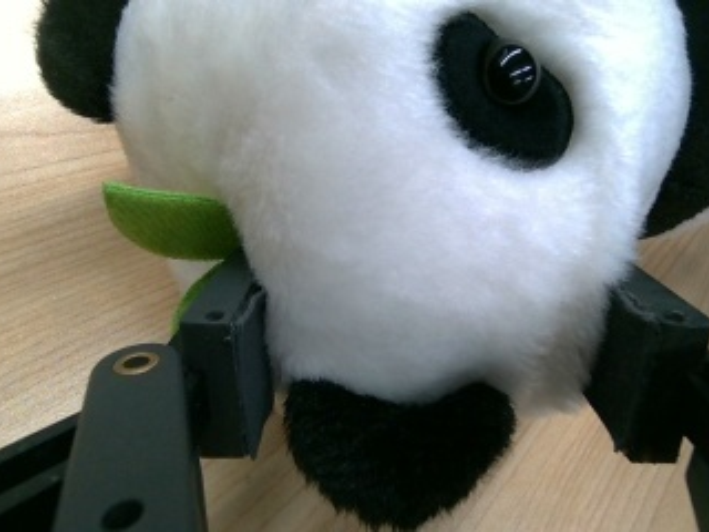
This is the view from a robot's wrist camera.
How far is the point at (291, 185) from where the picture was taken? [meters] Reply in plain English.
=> In this image, the depth of the point at (291, 185) is roughly 0.080 metres.
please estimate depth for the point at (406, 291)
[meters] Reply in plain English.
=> From the viewpoint of this photo, the point at (406, 291) is 0.079 metres away.
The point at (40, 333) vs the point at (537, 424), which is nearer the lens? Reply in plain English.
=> In the comparison between the point at (40, 333) and the point at (537, 424), the closer to the camera is the point at (40, 333).
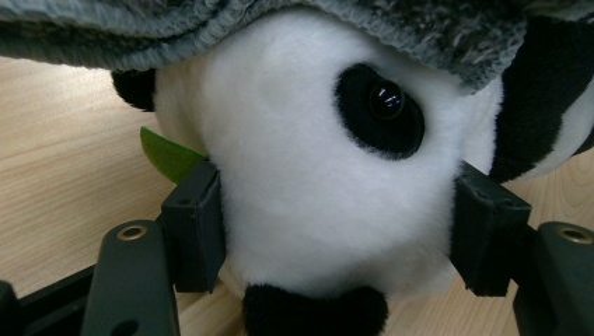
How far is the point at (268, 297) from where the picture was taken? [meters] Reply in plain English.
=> In this image, the depth of the point at (268, 297) is roughly 0.085 metres.
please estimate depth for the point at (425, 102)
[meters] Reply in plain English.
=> From the viewpoint of this photo, the point at (425, 102) is 0.081 metres away.
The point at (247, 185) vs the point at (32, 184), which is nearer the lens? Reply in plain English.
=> In the comparison between the point at (247, 185) and the point at (32, 184), the closer to the camera is the point at (247, 185).
